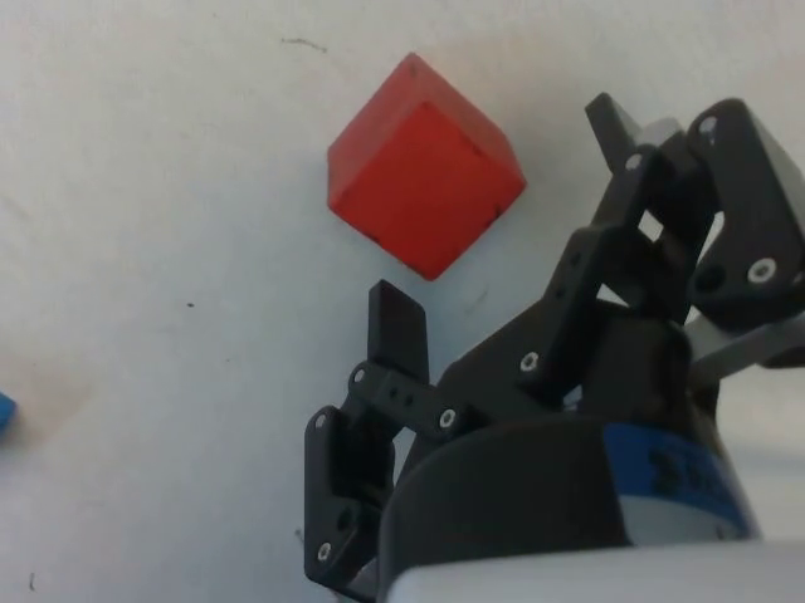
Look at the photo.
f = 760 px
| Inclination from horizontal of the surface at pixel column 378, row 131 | 90 degrees |
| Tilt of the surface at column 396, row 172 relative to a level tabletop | 2 degrees |
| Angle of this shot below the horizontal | 56 degrees |
